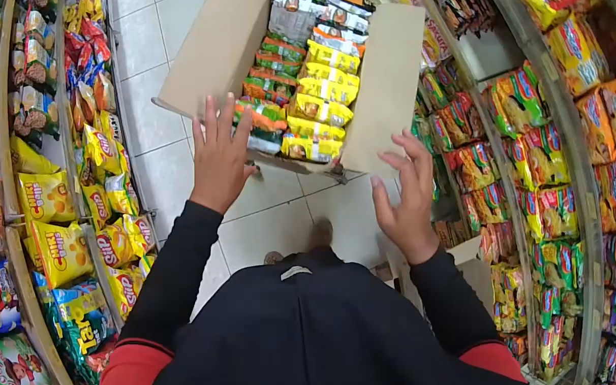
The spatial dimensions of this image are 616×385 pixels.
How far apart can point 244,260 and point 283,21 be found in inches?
40.35

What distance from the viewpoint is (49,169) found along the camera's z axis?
2.336 ft

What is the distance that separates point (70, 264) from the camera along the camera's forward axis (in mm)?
622

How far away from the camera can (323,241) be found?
130.7cm

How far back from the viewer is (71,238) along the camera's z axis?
647 mm

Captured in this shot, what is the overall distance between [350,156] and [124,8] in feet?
5.584

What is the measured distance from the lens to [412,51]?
477 millimetres

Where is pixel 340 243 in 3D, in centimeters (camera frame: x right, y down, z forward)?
(13.4, 20.7, 125.5)

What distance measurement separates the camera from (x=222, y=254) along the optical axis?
4.406ft

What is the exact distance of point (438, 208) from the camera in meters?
1.178

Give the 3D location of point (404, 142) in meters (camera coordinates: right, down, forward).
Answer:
(0.112, -0.054, 0.347)

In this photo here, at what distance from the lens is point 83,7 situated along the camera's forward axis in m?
1.054

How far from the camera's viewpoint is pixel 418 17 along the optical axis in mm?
473

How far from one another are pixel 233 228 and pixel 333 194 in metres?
0.462

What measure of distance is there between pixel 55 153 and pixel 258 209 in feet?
2.796

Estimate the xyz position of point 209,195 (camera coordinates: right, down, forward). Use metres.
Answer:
(-0.130, 0.005, 0.400)

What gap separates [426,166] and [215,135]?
0.914 feet

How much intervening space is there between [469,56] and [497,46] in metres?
0.146
